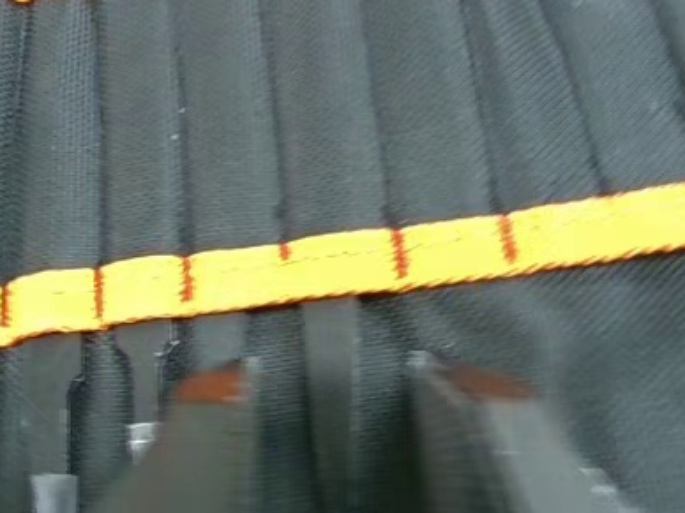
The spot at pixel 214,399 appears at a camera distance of 7.8 cm.
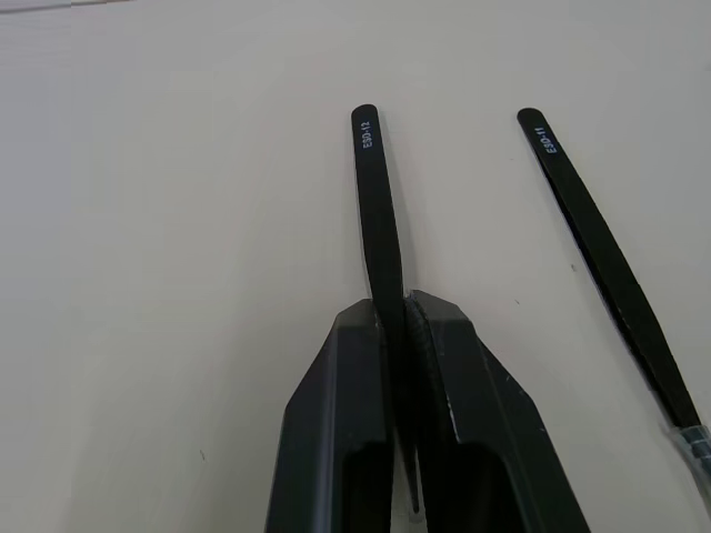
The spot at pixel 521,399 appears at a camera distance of 6.5 cm.
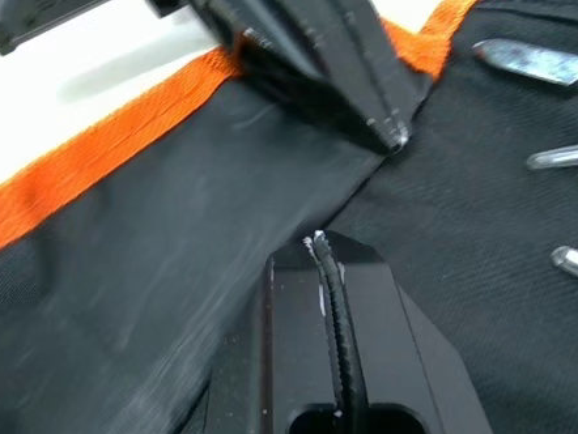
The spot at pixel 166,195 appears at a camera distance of 11.0 cm.
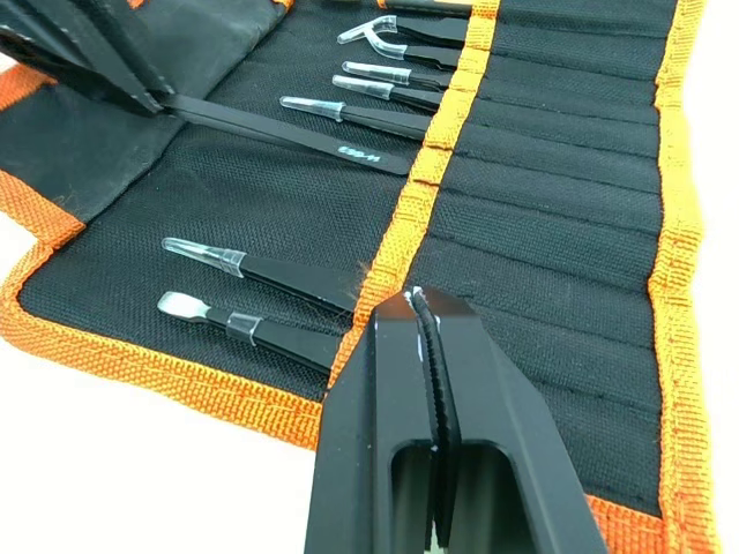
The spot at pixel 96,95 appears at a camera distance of 14.0 cm.
